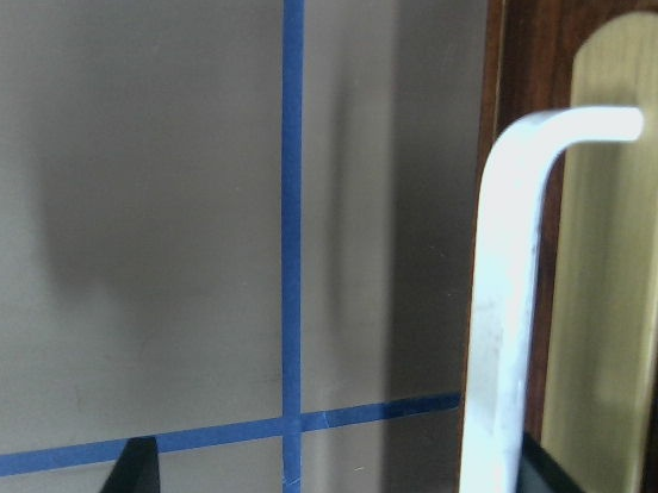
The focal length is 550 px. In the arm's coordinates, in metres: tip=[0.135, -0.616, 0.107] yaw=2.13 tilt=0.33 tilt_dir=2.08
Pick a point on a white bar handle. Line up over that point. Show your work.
White bar handle: pixel (527, 150)
Where the gripper would land: (233, 342)
Gap right in the picture ≈ 0.036 m
Gap up in the picture ≈ 0.082 m
Picture right, in the arm's axes = (cos(yaw), sin(yaw)) = (cos(2.13), sin(2.13)) = (-0.531, 0.848)
Picture up, in the arm's axes = (-sin(yaw), cos(yaw)) = (-0.848, -0.531)
Move = gap right × picture right + gap up × picture up = 0.036 × (-0.531, 0.848) + 0.082 × (-0.848, -0.531) = (-0.089, -0.013) m
Target = tip + move = (0.135, -0.616) + (-0.089, -0.013) = (0.046, -0.629) m
Length of the move = √((-0.089)² + (-0.013)²) = 0.090 m
Lined up before the move (within 0.02 m)? 0.090 ≥ 0.02, so no
